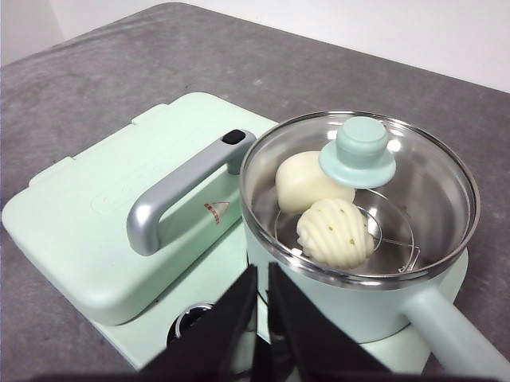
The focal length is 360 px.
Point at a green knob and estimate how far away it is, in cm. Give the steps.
Pixel: (359, 153)
Edges: (346, 120), (364, 187)
Size in pixels = √((364 − 346)² + (187 − 120)²) = 69 px
Real size ≈ 4.2 cm
Distance = focal length × real size ÷ size in pixels = 360 × 4.2 ÷ 69 = 21.9 cm
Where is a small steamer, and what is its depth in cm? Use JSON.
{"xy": [359, 231], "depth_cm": 24.8}
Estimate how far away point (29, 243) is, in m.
0.284
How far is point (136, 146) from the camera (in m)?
0.368
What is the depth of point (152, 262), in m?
0.269
